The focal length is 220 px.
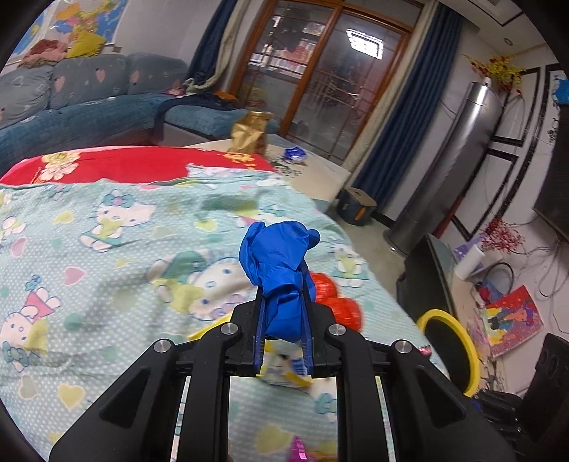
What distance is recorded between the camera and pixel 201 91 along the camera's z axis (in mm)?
1923

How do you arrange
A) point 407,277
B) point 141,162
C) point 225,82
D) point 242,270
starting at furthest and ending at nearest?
1. point 225,82
2. point 407,277
3. point 141,162
4. point 242,270

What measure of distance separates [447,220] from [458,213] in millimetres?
130

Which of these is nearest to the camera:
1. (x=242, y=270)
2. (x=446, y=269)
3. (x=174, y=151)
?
(x=242, y=270)

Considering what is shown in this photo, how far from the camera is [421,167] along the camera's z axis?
1.764 metres

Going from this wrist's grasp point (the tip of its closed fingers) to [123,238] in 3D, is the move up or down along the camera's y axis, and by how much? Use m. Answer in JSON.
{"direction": "up", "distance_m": 0.028}

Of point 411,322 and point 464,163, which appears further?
point 464,163

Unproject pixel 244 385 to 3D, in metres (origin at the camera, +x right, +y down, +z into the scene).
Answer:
(-0.035, 0.139, 0.162)

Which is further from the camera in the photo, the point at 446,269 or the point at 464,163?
the point at 464,163

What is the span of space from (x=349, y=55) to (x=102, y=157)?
8.172ft

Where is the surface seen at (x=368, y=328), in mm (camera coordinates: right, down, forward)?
(116, 129, 261)

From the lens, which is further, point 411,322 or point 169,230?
point 411,322

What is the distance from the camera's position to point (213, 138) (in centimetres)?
143.1

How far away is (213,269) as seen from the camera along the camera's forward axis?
9.29 inches

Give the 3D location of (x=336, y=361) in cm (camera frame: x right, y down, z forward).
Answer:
(1.7, 4.2, 6.1)

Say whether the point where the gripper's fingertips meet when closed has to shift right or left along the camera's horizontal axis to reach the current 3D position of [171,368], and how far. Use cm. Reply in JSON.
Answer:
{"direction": "left", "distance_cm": 3.5}

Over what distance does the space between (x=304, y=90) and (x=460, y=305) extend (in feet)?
7.726

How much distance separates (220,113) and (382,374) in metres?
1.862

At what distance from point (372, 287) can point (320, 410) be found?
0.715 ft

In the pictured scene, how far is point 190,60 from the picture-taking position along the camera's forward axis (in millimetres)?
2029

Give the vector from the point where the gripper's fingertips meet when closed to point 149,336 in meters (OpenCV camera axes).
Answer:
(-0.120, 0.058, 0.023)

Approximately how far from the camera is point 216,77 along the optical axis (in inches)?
74.68

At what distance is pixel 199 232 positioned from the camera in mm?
280

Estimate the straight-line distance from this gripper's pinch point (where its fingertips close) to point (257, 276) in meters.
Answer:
0.028

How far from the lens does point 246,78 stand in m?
2.187

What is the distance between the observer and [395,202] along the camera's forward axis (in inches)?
79.69

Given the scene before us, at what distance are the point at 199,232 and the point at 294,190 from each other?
0.277m
